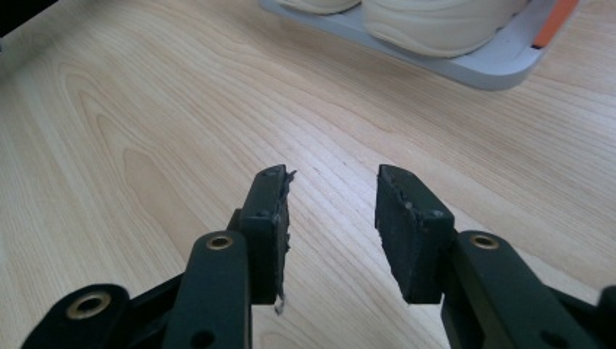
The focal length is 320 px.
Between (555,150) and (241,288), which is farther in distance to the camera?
(555,150)

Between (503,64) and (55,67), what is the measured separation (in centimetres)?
40.4

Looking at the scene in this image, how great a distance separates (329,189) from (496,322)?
0.442 feet

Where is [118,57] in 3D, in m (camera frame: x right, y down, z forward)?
(-0.185, -0.114, 0.307)

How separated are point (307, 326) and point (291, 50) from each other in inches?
7.88

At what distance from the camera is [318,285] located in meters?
0.158

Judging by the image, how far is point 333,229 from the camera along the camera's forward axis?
6.74 inches

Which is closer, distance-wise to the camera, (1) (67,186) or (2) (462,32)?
(2) (462,32)

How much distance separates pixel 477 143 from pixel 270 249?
0.149 metres

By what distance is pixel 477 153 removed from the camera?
17.3 cm

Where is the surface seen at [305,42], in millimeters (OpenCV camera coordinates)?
(-1, -105, 252)

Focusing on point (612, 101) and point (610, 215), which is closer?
point (610, 215)

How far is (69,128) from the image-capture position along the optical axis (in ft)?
0.883

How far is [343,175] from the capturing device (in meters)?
0.186

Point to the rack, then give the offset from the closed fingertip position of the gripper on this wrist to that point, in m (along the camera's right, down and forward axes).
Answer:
[467,66], offset (0.087, -0.072, 0.077)

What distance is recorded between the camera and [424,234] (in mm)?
72

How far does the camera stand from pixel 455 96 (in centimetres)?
19.5

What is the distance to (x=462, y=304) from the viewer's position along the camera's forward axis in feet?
0.221
